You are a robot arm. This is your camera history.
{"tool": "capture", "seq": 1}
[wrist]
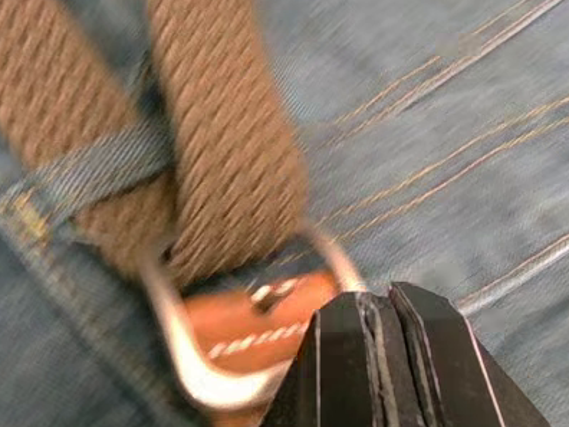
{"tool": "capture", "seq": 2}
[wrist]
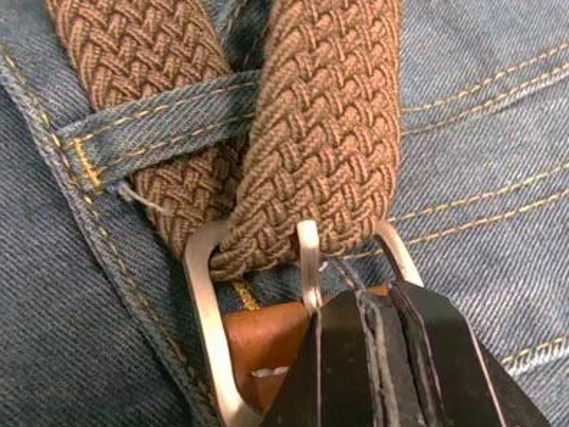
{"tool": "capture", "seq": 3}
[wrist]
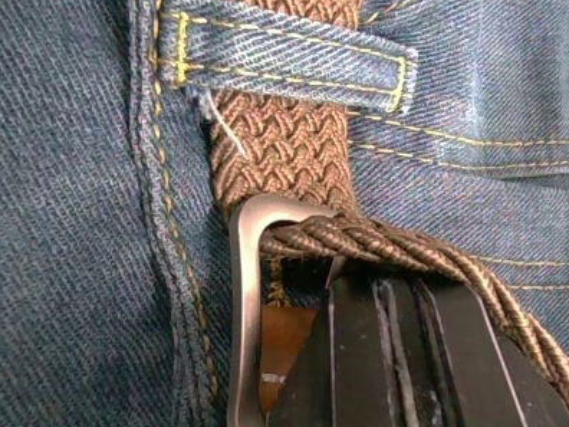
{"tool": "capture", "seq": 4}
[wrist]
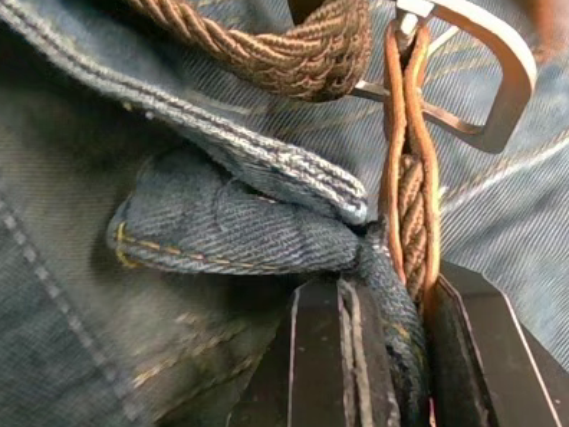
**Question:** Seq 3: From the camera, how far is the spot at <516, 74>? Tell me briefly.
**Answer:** 14.3 centimetres, roughly.

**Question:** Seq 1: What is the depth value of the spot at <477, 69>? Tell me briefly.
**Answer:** Approximately 18.6 centimetres.

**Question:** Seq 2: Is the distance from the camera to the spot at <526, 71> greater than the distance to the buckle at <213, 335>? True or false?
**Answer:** true

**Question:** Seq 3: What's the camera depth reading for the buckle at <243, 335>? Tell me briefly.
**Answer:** Approximately 8.4 centimetres.

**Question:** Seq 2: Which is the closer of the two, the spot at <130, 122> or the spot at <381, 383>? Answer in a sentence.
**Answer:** The spot at <381, 383> is nearer.

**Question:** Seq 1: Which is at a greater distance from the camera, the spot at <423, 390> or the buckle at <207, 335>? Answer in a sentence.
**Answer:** The buckle at <207, 335>, it's more distant.

